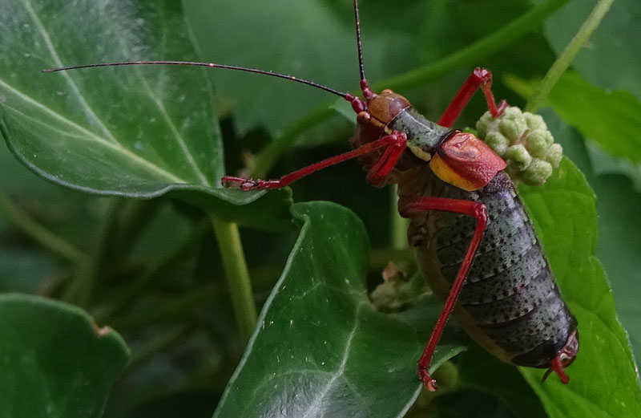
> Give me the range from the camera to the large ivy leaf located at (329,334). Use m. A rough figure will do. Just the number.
0.07
